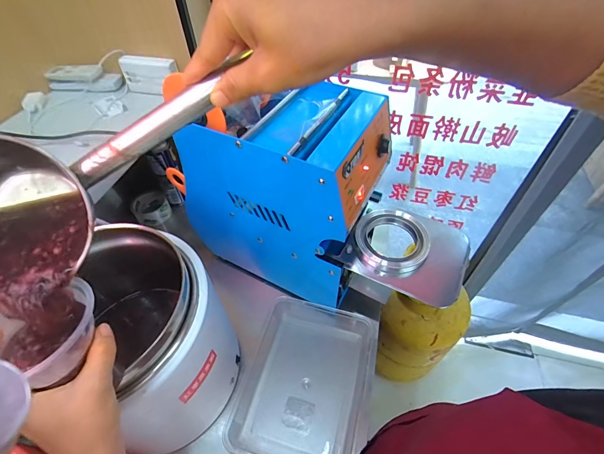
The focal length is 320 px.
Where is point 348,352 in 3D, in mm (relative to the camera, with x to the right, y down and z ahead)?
(90, 243, 616)

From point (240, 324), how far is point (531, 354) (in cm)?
137.8

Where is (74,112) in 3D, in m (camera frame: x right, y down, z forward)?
(-0.486, -0.244, 0.675)

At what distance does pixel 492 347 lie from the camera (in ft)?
4.563

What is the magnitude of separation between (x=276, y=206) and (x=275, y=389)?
336 mm

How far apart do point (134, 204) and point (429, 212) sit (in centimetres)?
88.3

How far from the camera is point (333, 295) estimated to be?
2.010ft

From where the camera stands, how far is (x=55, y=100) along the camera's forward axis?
0.694m

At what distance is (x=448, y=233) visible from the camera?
585mm

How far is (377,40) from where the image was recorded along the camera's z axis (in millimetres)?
165

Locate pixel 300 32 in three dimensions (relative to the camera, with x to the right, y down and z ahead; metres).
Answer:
(-0.001, -0.103, 0.168)

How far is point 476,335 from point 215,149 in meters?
1.542

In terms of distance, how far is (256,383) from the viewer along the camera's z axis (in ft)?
1.880

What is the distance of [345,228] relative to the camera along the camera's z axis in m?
0.449

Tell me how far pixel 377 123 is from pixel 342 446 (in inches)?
20.19

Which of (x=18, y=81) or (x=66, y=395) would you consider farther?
(x=18, y=81)

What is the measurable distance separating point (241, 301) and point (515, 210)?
79.0cm

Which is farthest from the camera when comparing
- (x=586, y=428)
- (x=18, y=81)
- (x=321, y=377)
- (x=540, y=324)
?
(x=540, y=324)

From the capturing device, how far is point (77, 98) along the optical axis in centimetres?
70.0

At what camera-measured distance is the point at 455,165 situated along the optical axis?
2.905 ft

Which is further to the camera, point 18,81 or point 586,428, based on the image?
point 18,81

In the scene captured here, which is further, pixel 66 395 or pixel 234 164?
pixel 234 164

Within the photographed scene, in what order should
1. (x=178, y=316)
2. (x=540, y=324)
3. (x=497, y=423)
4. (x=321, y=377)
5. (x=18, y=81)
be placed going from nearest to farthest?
(x=497, y=423) → (x=178, y=316) → (x=321, y=377) → (x=18, y=81) → (x=540, y=324)
